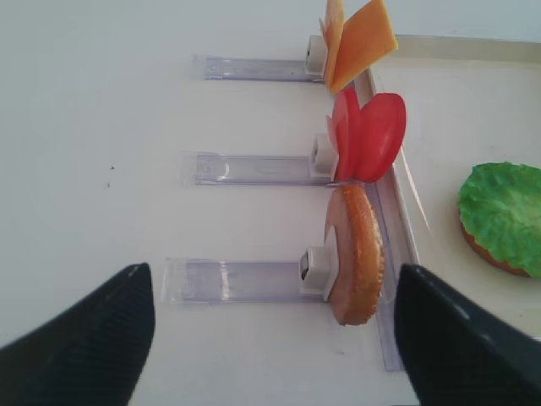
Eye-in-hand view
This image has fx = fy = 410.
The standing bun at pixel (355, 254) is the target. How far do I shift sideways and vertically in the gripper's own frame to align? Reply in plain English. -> The in-plane displacement from the gripper axis to the standing bun at pixel (355, 254) amounts to 2.0 inches to the right and 2.3 inches down.
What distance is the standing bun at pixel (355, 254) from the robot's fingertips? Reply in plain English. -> The gap between the jaw tips and the standing bun at pixel (355, 254) is about 5.4 inches.
